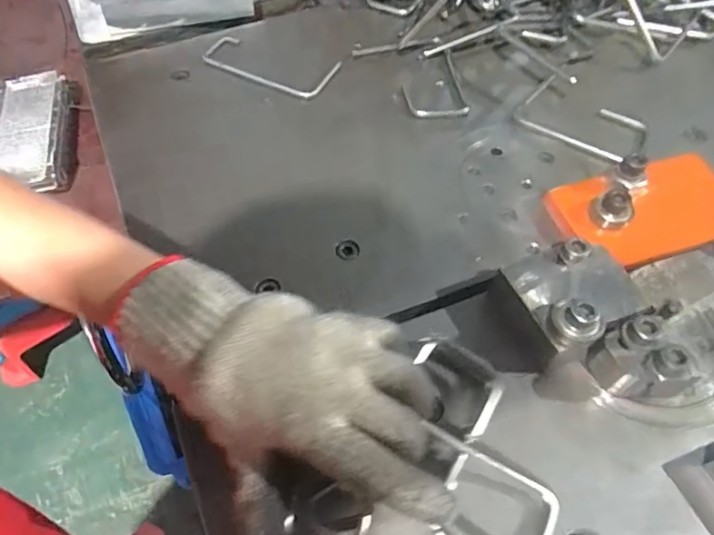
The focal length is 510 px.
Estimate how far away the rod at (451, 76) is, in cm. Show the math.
Edge pixels: (443, 53), (465, 116)
Physical span: about 5.8 cm
Span in the image = sqrt((465 - 443)^2 + (116 - 53)^2) = 67 px
Depth = focal length * physical span / span in the image = 510 * 5.8 / 67 = 44.1 cm
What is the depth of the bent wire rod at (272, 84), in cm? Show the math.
Edge pixels: (203, 54), (329, 83)
Physical span: about 11.9 cm
Span in the image = sqrt((329 - 203)^2 + (83 - 54)^2) = 129 px
Depth = focal length * physical span / span in the image = 510 * 11.9 / 129 = 47.0 cm
